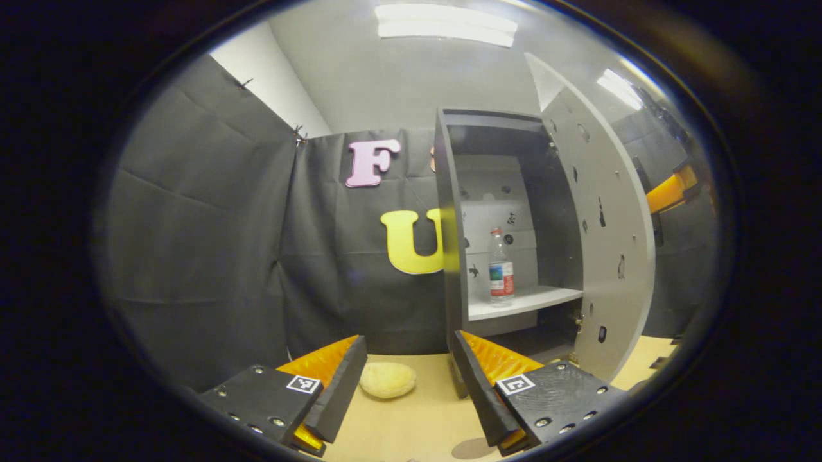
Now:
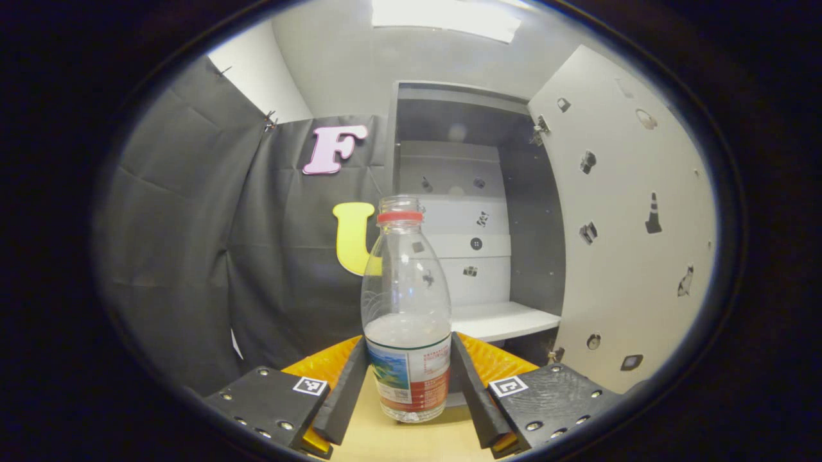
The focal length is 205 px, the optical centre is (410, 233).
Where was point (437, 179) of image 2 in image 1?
[471, 187]
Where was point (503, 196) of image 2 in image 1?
[526, 199]
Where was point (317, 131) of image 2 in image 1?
[352, 145]
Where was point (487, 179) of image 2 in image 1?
[511, 186]
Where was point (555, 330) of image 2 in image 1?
[579, 300]
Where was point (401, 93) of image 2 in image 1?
[446, 119]
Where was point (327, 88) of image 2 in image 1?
[342, 100]
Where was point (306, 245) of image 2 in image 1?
[359, 250]
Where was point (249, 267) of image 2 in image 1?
[303, 275]
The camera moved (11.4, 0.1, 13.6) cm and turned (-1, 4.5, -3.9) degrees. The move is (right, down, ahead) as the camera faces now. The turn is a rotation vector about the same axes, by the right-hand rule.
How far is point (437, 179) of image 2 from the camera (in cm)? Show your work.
In image 1: (471, 187)
Lens distortion: too large to triangulate
Depth ≈ 69.1 cm
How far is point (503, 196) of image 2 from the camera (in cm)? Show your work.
In image 1: (526, 199)
Lens distortion: too large to triangulate
Depth ≈ 67.9 cm
